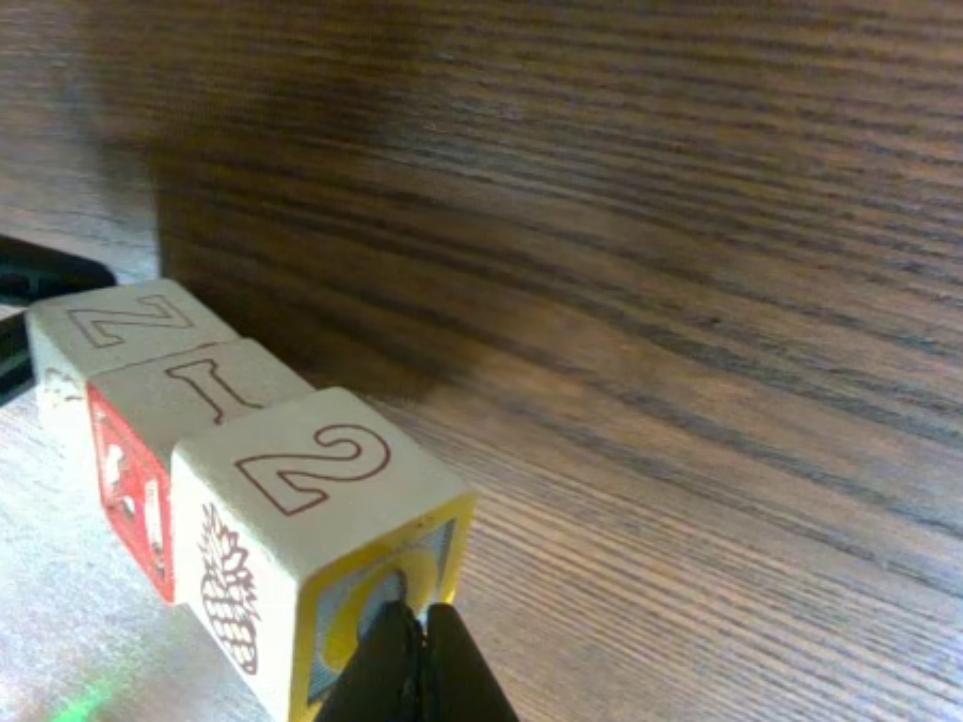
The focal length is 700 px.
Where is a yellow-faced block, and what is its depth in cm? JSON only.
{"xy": [325, 509], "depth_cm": 8.8}
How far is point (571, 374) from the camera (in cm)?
11.2
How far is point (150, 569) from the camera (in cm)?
11.2
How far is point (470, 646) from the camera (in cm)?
7.8
